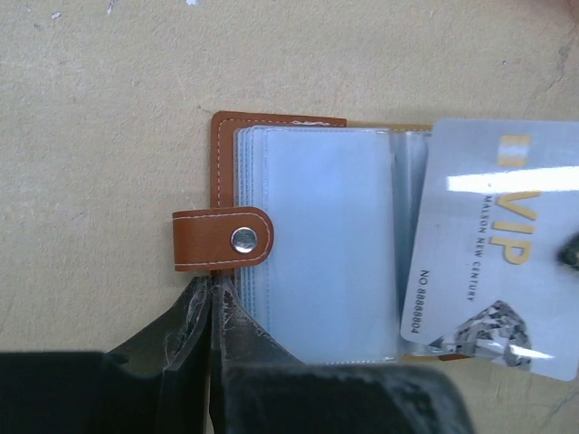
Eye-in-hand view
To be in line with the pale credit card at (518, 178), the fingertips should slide 10.5 cm to the right.
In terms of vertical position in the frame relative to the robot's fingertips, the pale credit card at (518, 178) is further up.
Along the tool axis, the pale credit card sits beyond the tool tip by 1.7 cm.
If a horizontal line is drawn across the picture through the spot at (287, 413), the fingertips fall above it.
